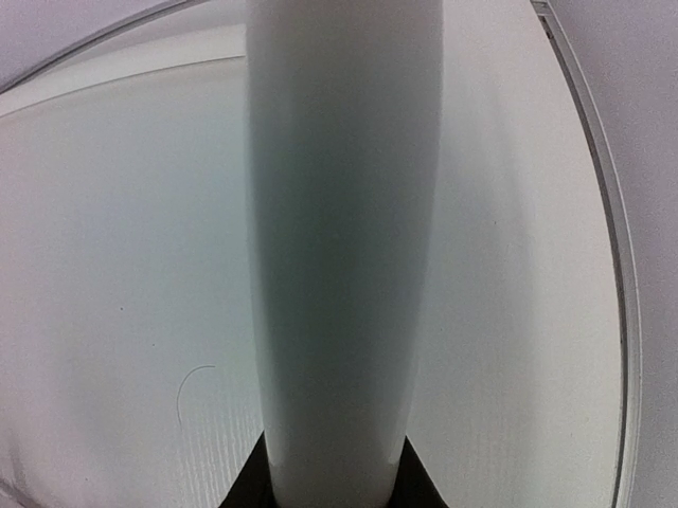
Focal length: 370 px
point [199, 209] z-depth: 0.216 m.
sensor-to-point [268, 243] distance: 0.202 m.
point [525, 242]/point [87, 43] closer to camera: Point [525, 242].
